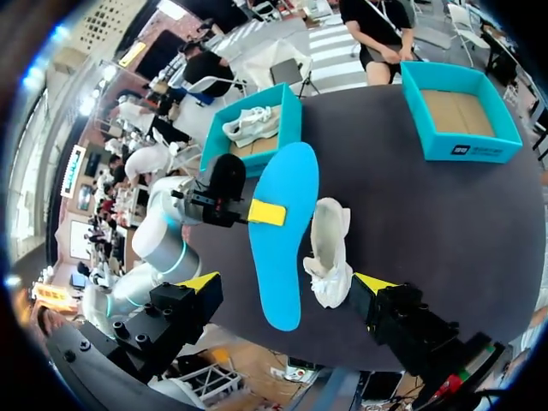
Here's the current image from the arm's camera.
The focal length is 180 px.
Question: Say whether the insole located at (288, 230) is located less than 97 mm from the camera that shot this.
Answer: no

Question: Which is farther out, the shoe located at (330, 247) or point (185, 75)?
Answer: Point (185, 75) is deeper.

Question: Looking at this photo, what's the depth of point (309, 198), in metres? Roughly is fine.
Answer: It's 0.20 m away.

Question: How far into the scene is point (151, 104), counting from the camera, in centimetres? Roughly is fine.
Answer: That's 321 cm.

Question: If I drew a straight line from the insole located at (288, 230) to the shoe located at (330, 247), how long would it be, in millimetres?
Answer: I get 279 mm.

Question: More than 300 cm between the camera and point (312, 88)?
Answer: no

